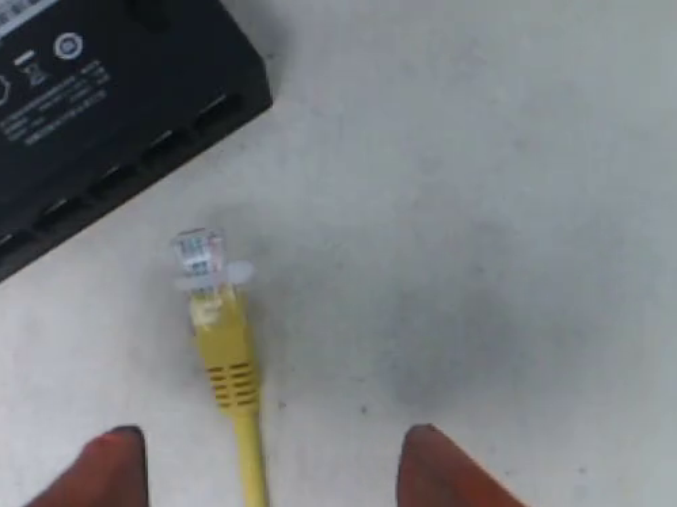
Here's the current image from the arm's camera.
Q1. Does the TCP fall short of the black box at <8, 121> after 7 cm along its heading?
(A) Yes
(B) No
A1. (B)

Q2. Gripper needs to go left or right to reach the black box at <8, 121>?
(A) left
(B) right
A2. (A)

